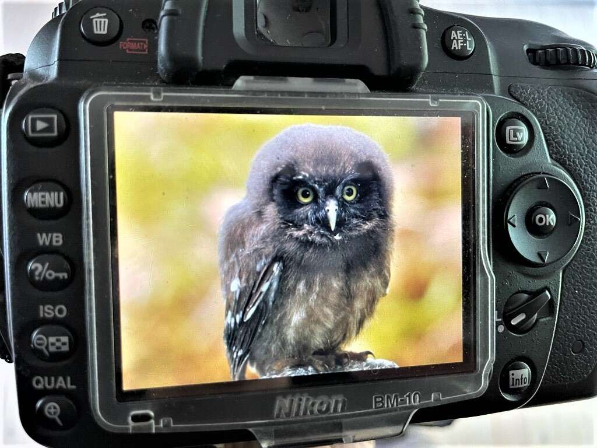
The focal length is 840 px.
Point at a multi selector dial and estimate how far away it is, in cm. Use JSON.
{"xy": [544, 220], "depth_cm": 14.7}
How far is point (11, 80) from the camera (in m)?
0.136
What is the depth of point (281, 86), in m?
0.136
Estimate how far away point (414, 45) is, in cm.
13.9
